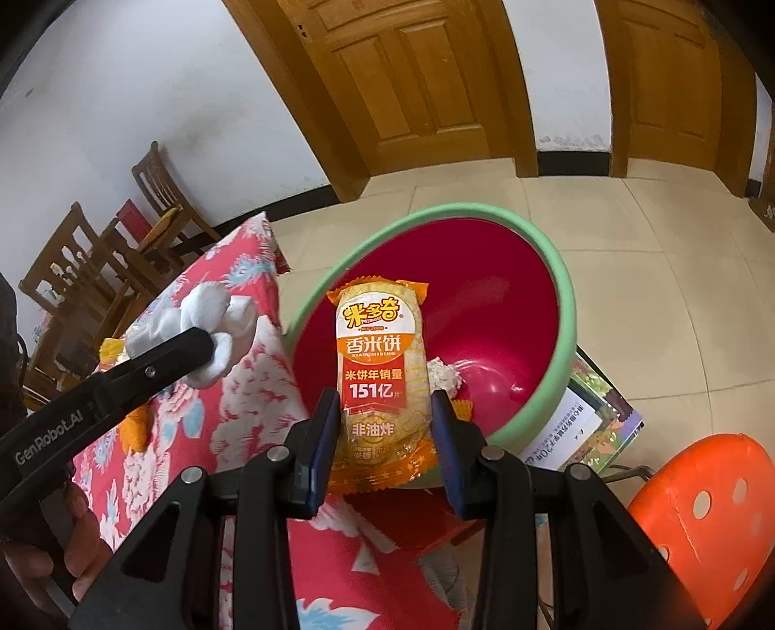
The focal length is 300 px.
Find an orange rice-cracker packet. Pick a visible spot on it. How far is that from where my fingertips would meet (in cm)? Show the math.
Where the fingertips would meet: at (386, 403), depth ≈ 12.9 cm
Orange rice-cracker packet: at (386, 445), depth ≈ 10.8 cm
Ahead = object depth - fingertip depth = 10.8 - 12.9 = -2.1 cm
Right of the fingertips ≈ 0.0 cm
Down from the fingertips ≈ 1.1 cm
Total distance = √(ahead² + right² + down²) = √((-2.1)² + 0.0² + 1.1²) = 2.4 cm
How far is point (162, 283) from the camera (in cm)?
122.5
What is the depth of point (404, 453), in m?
0.109
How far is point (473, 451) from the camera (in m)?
0.080
